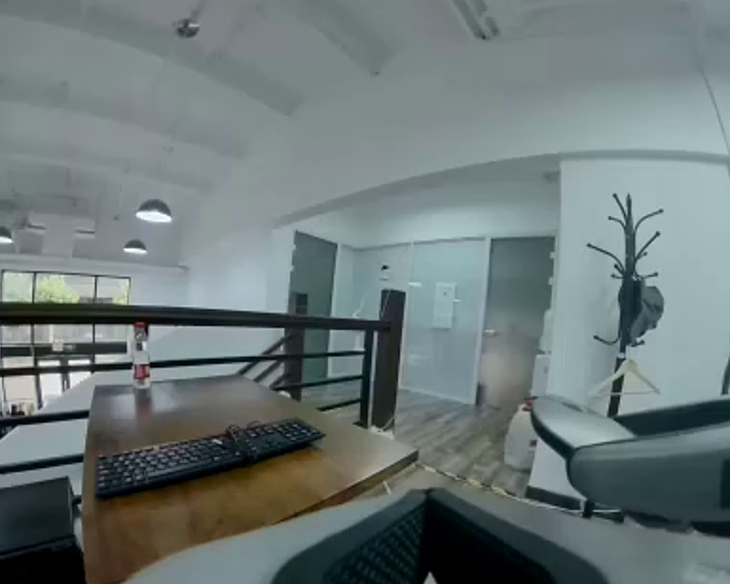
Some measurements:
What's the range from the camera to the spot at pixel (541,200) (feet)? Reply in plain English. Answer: 11 feet.
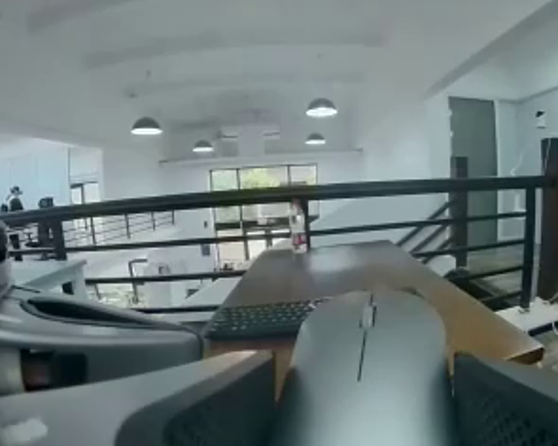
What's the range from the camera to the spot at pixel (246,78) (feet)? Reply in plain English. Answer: 18 feet.
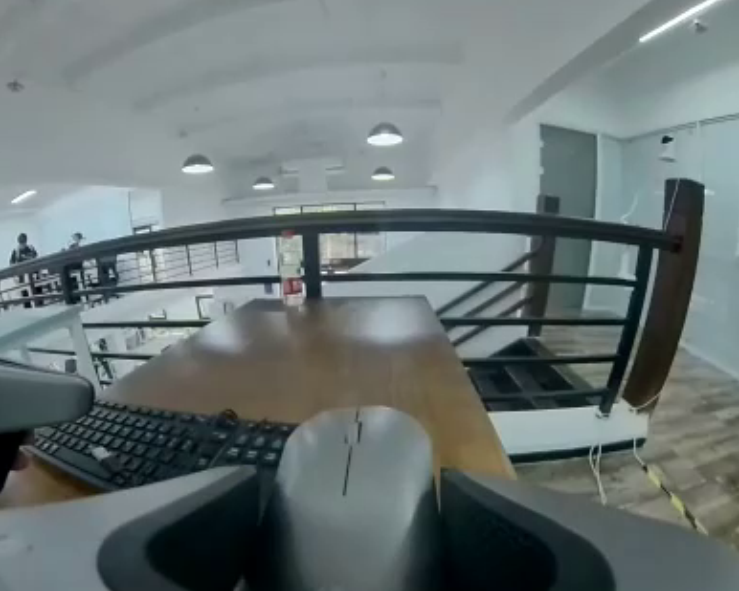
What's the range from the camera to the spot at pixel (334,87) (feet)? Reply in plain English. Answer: 14 feet.
